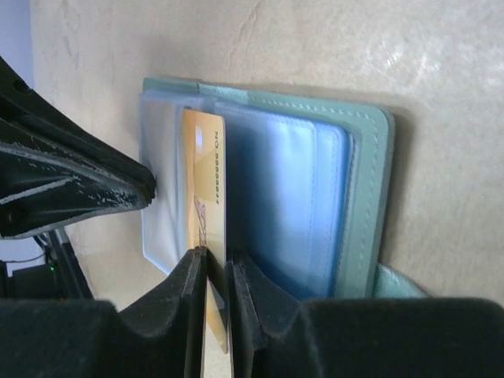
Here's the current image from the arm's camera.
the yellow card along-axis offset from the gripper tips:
3 cm
